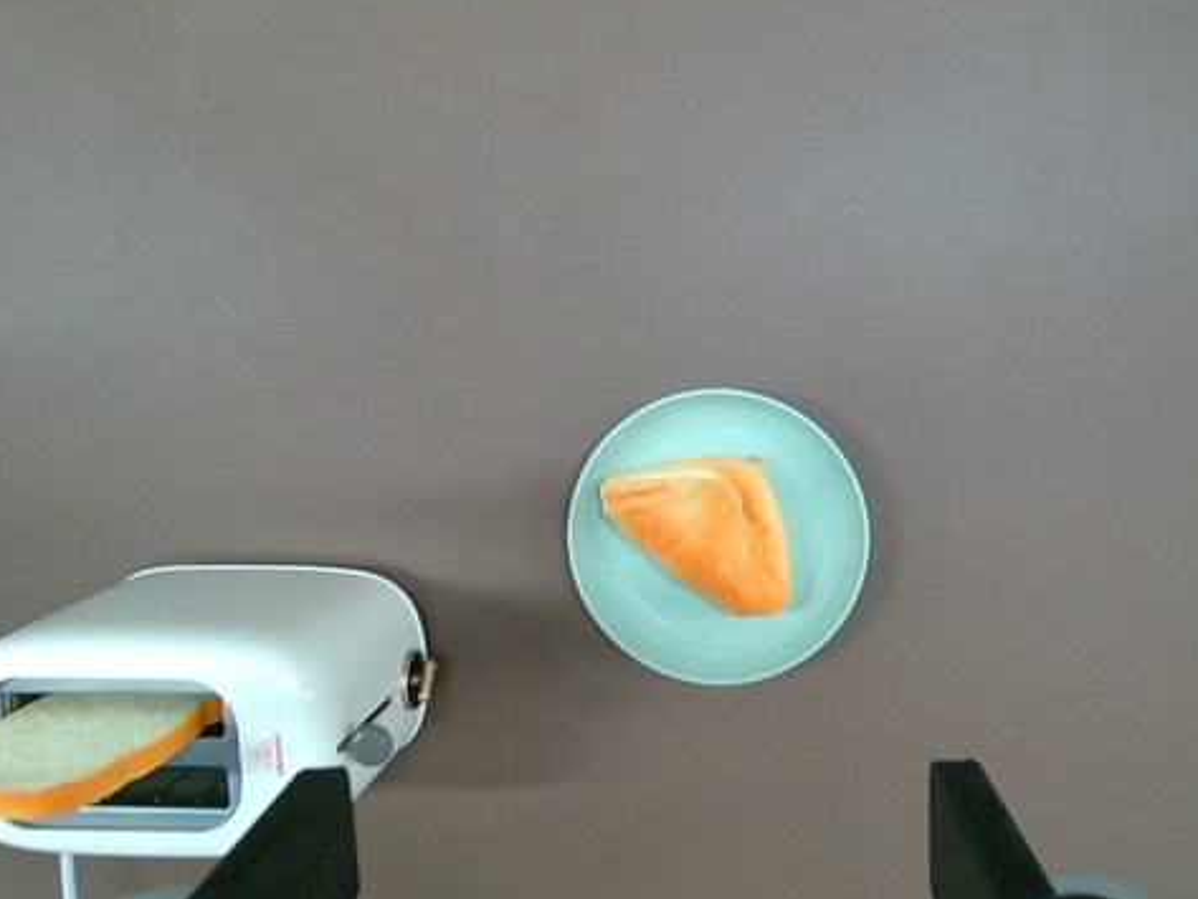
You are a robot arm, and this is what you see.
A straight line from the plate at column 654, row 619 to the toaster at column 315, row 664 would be 221mm long.
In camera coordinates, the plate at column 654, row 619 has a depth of 671mm.
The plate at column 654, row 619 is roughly 200mm across.
